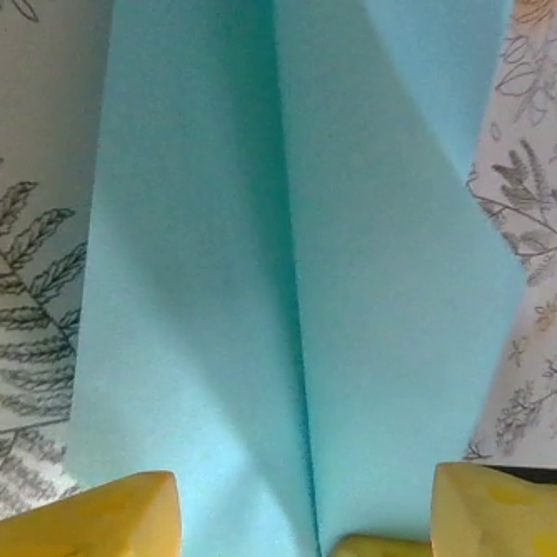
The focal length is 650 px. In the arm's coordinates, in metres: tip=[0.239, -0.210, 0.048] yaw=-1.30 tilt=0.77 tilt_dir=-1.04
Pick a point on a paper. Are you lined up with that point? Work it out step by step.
Paper: pixel (257, 194)
Spot straight below the gripper: (182, 420)
Error right in the image ≈ 0.016 m
Error up in the image ≈ 0.039 m
Image right, in the arm's axes = (cos(yaw), sin(yaw)) = (cos(-1.30), sin(-1.30)) = (0.267, -0.964)
Image up, in the arm's axes = (-sin(yaw), cos(yaw)) = (0.964, 0.267)
Move = error right × image right + error up × image up = 0.016 × (0.267, -0.964) + 0.039 × (0.964, 0.267) = (0.042, -0.005) m
New position = tip + move = (0.239, -0.210) + (0.042, -0.005) = (0.281, -0.215) m
Length of the move = √(0.042² + (-0.005)²) = 0.042 m
Lined up (within 0.02 m)? 0.042 ≥ 0.02, so no
